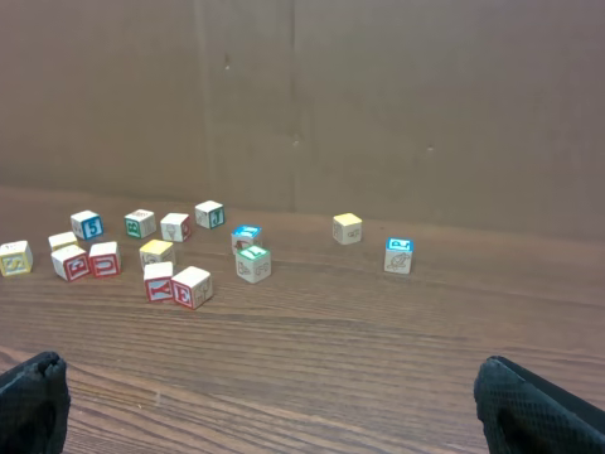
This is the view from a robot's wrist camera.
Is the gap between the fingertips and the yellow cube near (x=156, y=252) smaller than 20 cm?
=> No
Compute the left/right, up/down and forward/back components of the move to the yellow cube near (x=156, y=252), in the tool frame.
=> Left by 14.7 cm, down by 15.6 cm, forward by 34.8 cm
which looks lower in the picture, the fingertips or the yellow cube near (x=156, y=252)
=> The fingertips
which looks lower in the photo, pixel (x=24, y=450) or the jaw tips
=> Pixel (x=24, y=450)
